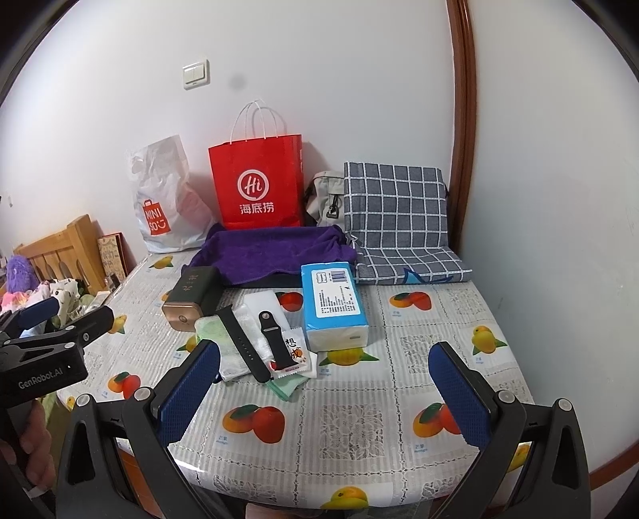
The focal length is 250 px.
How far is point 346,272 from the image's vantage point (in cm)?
43.2

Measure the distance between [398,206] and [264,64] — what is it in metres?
0.56

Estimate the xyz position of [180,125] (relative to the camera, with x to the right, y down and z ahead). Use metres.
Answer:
(-0.455, -0.461, 0.574)

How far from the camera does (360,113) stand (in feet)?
1.95

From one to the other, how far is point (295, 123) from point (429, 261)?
519mm

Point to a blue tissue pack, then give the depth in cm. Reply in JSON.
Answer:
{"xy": [334, 305], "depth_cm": 36.5}

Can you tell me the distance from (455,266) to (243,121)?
68.5cm

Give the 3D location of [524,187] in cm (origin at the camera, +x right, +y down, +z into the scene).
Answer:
(45.9, -19.3, 40.1)

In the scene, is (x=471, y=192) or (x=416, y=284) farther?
(x=471, y=192)

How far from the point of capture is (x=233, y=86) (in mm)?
529

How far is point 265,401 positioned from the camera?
11.53 inches

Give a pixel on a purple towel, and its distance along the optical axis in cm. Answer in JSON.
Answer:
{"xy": [276, 249], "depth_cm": 61.4}

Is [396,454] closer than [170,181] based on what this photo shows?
Yes

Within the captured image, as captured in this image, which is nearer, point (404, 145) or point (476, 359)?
point (476, 359)

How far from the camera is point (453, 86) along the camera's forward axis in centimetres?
52.3

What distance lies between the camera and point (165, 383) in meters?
0.07

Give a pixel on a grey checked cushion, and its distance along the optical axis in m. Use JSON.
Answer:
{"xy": [399, 223], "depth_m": 0.577}

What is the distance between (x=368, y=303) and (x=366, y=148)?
1.543 feet

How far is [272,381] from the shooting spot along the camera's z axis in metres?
0.30

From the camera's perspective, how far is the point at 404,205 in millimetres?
569
